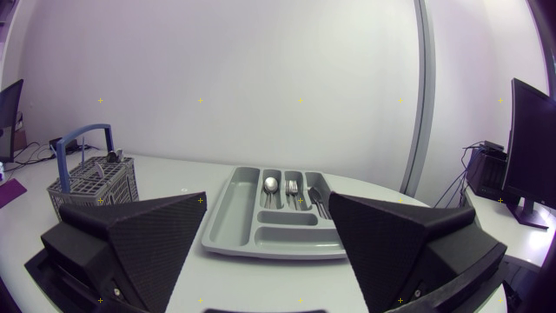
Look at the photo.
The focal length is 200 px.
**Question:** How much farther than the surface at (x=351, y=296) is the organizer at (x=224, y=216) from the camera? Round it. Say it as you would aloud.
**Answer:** twenty centimetres

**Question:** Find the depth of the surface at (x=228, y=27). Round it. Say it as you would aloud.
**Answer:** sixty-eight centimetres

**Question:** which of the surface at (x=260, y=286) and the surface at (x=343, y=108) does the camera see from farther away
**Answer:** the surface at (x=343, y=108)

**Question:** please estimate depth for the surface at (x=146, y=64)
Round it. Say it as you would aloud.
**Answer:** seventy centimetres

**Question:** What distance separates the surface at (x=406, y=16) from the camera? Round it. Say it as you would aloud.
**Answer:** sixty-five centimetres

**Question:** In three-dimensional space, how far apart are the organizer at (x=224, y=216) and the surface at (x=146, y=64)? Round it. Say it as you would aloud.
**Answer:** seventy-four centimetres

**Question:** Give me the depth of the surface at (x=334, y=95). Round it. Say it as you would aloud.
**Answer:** seventy-five centimetres

